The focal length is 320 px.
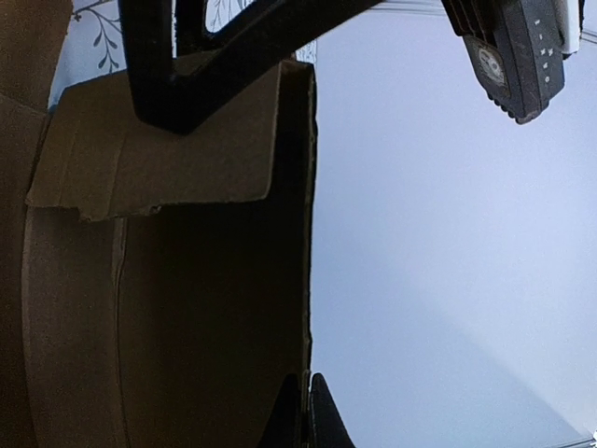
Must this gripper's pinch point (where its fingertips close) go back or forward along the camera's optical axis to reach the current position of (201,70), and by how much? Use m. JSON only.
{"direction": "back", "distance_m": 0.033}

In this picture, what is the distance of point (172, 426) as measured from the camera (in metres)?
0.129

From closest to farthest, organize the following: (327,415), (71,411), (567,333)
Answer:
(327,415)
(71,411)
(567,333)

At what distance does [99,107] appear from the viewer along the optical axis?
0.086m

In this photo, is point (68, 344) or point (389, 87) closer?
point (68, 344)

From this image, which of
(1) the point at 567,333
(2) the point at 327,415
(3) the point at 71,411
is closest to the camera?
(2) the point at 327,415

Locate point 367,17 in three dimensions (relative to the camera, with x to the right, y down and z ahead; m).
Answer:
(0.171, -0.518, 0.680)

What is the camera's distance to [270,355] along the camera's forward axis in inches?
4.68

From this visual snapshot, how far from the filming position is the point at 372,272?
0.690 m

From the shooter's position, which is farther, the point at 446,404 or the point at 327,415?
the point at 446,404

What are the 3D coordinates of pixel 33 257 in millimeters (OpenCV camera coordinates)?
(-104, 14, 94)

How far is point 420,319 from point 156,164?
710mm

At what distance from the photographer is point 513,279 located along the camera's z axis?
2.039ft

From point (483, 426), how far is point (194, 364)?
874mm

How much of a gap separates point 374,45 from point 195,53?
0.732 metres

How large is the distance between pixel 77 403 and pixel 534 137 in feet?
2.898

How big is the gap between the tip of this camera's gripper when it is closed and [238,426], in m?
0.056

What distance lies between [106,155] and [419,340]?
737mm

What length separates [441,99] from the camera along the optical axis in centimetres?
65.3

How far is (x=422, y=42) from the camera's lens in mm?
656

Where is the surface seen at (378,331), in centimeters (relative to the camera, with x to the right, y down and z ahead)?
(18.1, 25.2, 68.7)

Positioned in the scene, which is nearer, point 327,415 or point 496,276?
point 327,415

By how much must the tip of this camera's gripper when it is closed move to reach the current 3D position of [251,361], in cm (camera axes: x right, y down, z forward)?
(-2.1, 0.5, 2.8)

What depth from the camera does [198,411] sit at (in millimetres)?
126

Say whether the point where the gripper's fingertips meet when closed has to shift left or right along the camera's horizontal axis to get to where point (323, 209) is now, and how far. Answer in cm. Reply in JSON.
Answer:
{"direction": "right", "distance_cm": 5.2}

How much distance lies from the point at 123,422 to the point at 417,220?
0.655m

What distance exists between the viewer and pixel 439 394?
25.77 inches
